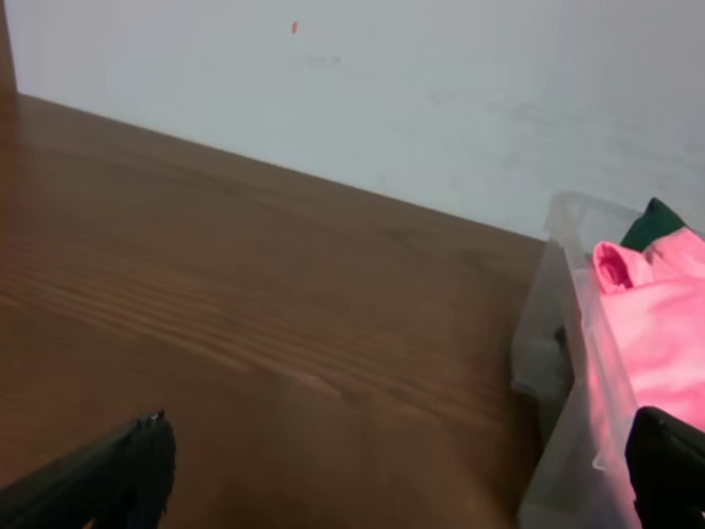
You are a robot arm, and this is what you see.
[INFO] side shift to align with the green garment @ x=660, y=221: right by 19 centimeters
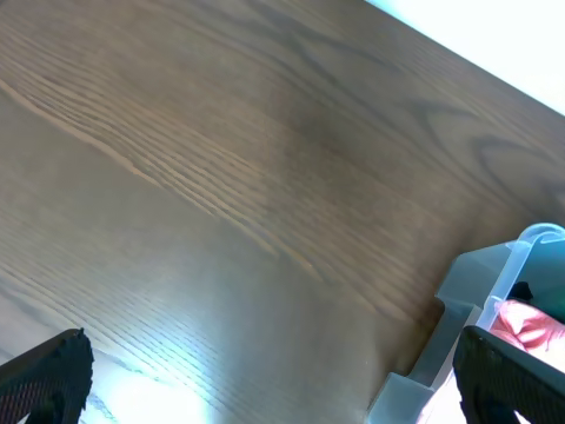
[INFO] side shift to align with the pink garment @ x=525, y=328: right by 23 centimeters
